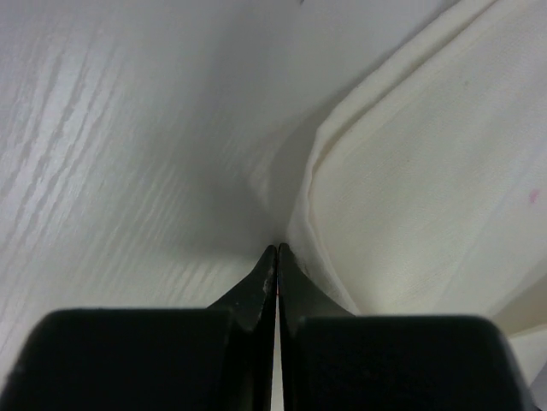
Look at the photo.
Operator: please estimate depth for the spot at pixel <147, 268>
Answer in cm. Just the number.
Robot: 13.4
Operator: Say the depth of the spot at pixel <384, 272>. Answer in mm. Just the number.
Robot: 173
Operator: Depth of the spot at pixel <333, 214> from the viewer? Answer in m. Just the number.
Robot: 0.149
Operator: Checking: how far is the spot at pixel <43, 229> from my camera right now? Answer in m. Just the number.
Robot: 0.116
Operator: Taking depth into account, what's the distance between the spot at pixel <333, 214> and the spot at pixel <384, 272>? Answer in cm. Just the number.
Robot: 4.9
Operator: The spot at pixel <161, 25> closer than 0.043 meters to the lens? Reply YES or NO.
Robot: NO
